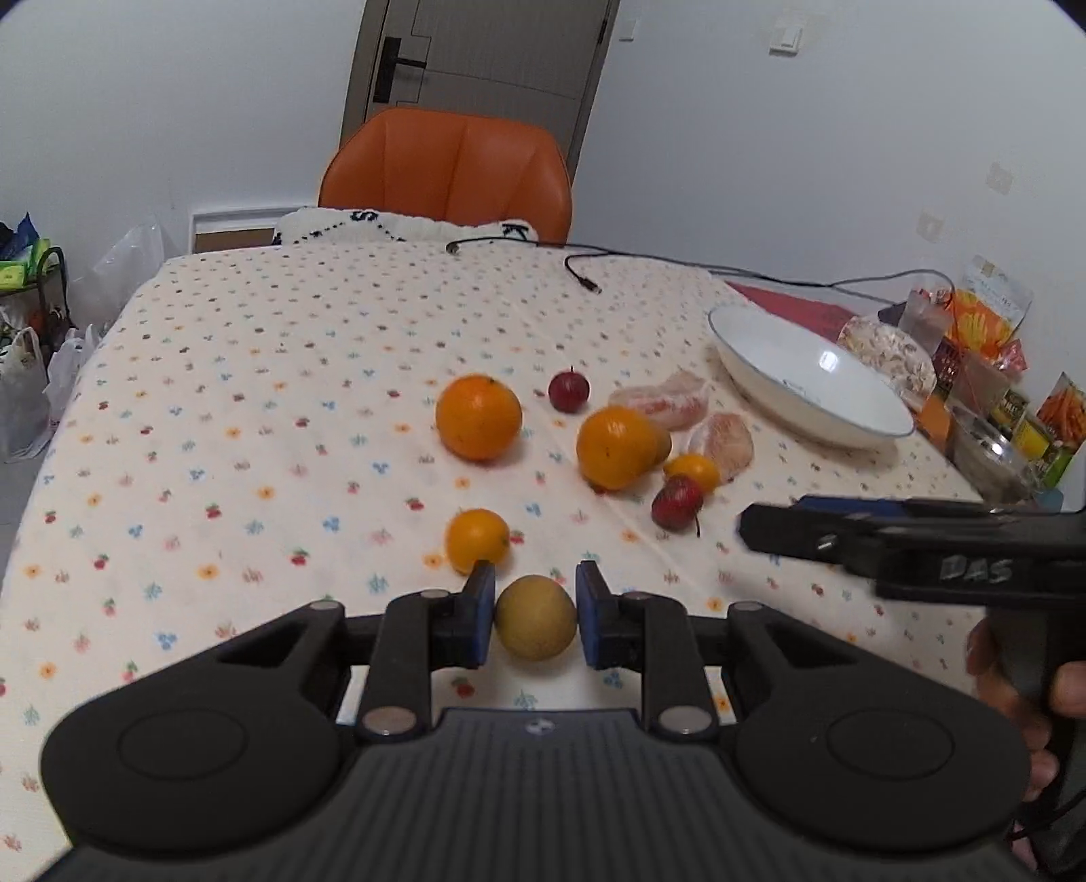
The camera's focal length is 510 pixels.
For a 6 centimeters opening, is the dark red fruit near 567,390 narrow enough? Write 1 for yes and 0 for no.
1

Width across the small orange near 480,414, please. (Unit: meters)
0.041

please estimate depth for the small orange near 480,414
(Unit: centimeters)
23.0

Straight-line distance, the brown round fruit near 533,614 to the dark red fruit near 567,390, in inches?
6.8

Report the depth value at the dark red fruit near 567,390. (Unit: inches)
11.5

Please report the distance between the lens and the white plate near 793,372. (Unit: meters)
0.435

